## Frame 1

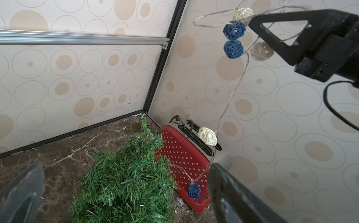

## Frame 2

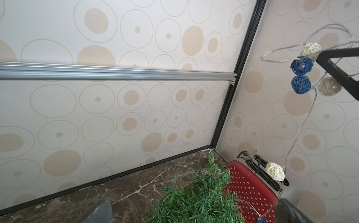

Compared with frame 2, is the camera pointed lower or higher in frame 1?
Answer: lower
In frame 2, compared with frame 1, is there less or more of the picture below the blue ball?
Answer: less
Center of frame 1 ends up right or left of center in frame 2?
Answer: right
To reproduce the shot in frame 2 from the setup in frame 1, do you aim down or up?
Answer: up
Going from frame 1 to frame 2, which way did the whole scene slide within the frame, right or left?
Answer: right
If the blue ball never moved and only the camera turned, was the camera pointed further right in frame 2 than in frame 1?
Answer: no
